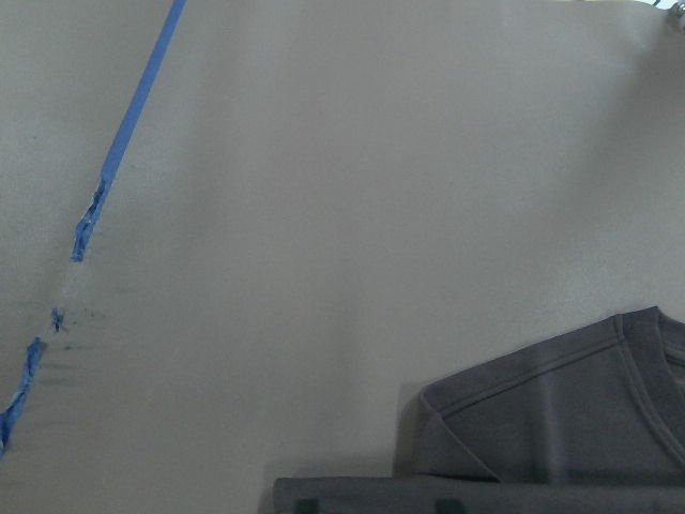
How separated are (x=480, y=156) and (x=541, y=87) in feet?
0.251

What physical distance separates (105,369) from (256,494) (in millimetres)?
99

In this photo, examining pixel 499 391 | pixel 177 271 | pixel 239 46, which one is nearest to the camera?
pixel 499 391

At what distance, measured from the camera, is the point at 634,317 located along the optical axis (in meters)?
0.266

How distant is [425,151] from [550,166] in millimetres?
78

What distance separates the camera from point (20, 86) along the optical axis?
1.105 feet

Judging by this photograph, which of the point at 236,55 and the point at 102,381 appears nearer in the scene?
the point at 102,381

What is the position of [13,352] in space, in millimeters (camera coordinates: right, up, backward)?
(-170, -48, -255)

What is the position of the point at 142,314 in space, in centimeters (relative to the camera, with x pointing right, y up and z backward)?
(-10.7, -2.9, -26.5)

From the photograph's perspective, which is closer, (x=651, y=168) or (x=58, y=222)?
(x=58, y=222)

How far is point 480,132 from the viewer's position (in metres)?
0.321

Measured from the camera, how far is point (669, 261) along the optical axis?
28.2 cm

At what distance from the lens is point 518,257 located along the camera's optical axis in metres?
0.282

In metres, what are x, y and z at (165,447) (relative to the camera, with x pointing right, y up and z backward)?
(-0.084, -0.089, -0.237)

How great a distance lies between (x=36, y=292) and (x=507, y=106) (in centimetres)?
30.7

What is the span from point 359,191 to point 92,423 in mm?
188

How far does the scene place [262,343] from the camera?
10.21 inches

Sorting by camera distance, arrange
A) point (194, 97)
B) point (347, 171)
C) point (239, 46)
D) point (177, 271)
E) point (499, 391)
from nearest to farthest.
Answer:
point (499, 391) → point (177, 271) → point (347, 171) → point (194, 97) → point (239, 46)

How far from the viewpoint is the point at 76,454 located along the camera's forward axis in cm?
23.4

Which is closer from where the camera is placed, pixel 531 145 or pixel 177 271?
pixel 177 271

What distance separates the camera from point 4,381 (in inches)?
9.80

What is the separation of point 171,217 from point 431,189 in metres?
0.156

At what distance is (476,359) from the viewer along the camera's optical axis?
25.7 cm
